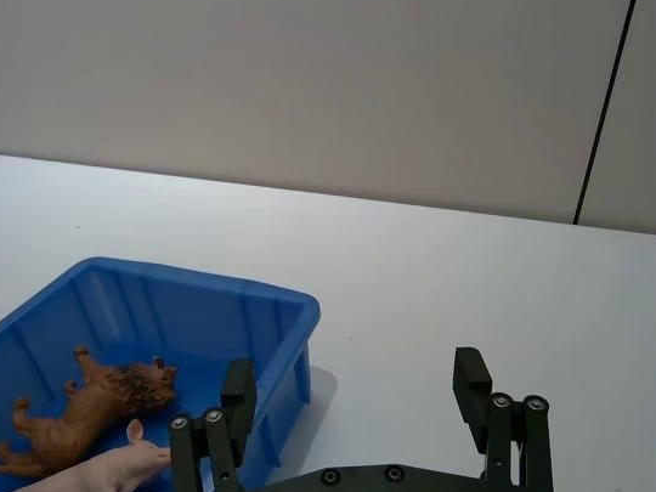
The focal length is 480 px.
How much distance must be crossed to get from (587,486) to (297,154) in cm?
41.9

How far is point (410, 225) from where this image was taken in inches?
19.39

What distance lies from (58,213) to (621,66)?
23.27 inches

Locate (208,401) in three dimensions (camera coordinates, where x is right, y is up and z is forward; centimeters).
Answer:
(-7.9, -10.3, 31.8)

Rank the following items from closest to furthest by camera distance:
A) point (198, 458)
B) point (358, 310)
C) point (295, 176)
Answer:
point (198, 458), point (358, 310), point (295, 176)

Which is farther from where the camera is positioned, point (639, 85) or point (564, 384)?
point (639, 85)

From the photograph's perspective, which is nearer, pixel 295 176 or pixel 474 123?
pixel 474 123

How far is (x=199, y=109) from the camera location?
56.0 centimetres

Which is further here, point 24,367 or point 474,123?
point 474,123

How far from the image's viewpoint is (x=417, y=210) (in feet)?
1.691

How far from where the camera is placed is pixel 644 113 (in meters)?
0.415

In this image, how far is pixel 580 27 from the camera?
0.397m

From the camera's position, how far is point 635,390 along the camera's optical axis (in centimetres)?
31.4

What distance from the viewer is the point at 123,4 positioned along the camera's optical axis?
1.694 ft

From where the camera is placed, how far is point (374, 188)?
546 millimetres

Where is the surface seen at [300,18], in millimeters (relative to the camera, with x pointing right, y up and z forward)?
(-27, 224, 469)

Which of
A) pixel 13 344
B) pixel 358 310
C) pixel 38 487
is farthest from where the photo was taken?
pixel 358 310

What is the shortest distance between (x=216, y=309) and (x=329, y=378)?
9.3 centimetres

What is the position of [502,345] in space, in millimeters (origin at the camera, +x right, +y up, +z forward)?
(131, -75, 355)

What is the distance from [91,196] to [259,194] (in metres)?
0.204

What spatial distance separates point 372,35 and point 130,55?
284mm

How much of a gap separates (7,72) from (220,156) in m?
0.301

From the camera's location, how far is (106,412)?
0.950 feet
